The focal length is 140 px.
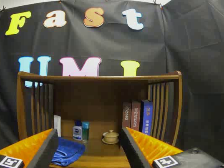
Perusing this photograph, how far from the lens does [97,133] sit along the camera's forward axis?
2.380 feet

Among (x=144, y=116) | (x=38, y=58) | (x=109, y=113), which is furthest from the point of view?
(x=38, y=58)

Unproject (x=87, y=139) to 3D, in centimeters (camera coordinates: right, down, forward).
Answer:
(-12.3, 34.4, 67.0)

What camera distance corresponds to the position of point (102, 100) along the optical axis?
2.462ft

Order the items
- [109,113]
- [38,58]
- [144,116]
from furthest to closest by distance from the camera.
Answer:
[38,58] → [109,113] → [144,116]

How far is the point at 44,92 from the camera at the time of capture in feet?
2.00

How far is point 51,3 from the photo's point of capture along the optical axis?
1147 mm

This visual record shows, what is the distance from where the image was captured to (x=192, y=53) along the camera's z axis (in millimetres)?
977

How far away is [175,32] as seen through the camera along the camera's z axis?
115.8 centimetres

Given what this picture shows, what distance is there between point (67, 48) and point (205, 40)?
117.4 cm

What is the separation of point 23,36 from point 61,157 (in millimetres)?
1241

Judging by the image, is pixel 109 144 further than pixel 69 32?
No

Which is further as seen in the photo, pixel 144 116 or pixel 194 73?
pixel 194 73

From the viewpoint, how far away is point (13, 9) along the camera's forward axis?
1.05 meters

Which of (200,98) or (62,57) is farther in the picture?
(62,57)

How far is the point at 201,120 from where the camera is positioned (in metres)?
0.83

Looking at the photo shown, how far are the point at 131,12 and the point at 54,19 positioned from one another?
0.79 meters

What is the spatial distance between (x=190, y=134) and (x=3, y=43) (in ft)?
6.41

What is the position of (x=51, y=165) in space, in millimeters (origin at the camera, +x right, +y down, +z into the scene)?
(-203, 353, 375)

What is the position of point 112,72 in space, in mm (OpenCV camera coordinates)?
(8, -103, 1094)

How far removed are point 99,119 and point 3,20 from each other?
5.155 ft

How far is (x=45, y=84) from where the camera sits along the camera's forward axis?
0.63 m

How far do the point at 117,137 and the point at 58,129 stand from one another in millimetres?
310
